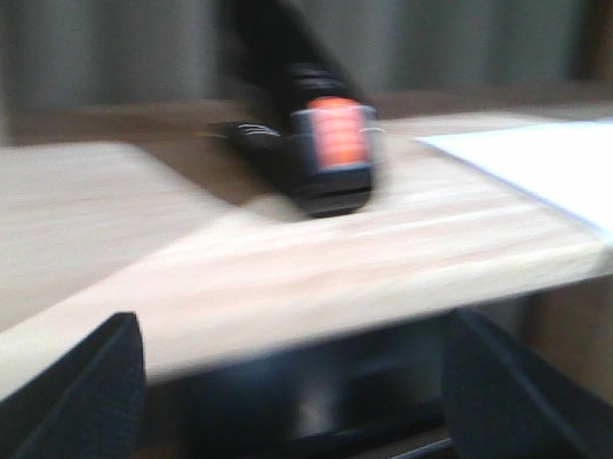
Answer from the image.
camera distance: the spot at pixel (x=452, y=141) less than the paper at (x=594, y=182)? no
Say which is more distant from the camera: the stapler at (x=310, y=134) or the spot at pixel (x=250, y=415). spot at pixel (x=250, y=415)
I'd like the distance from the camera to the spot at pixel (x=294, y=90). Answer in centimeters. 25.5
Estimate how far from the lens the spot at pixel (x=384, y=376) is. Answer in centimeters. 60.5
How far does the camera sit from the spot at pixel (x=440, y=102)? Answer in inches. 19.4
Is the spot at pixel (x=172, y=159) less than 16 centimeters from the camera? no
